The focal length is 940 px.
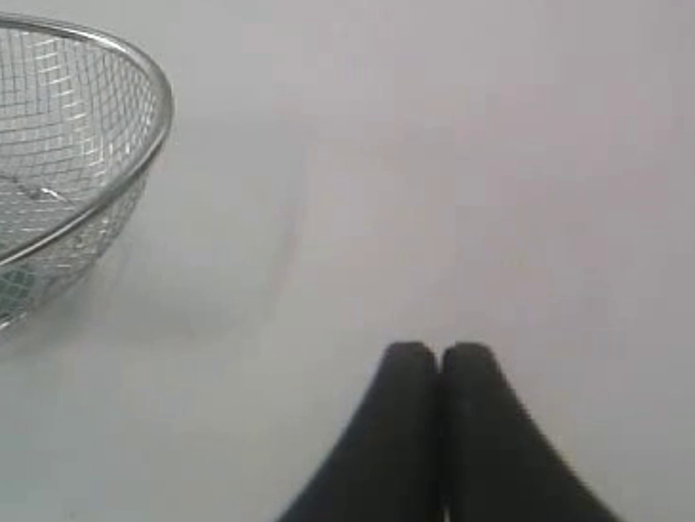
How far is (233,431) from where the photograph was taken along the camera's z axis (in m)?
0.32

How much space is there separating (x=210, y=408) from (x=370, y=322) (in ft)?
0.21

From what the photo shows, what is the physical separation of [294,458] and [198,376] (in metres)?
0.05

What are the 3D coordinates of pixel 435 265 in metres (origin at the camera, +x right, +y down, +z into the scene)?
(0.035, 0.002, 0.375)

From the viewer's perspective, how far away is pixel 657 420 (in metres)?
0.31

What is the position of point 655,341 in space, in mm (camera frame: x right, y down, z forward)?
(110, 29, 334)

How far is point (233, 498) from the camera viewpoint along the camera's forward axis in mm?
301

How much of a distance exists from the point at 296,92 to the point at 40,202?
139mm

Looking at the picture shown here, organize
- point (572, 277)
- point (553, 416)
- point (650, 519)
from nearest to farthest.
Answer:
1. point (650, 519)
2. point (553, 416)
3. point (572, 277)

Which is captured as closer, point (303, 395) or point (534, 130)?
point (303, 395)

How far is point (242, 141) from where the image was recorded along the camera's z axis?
1.499ft

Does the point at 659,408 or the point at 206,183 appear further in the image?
the point at 206,183

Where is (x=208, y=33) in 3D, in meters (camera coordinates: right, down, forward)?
(-0.082, -0.134, 0.549)

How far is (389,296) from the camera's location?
364 millimetres

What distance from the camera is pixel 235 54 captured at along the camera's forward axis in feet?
1.73

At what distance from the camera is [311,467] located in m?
0.31

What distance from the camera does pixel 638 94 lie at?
1.519 ft

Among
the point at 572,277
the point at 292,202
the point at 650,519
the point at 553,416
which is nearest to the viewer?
the point at 650,519

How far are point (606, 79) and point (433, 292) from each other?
0.610 feet

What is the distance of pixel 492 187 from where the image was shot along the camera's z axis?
0.41 metres

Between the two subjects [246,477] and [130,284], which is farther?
[130,284]

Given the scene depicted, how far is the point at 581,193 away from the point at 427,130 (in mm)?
87

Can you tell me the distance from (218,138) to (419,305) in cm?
15.6
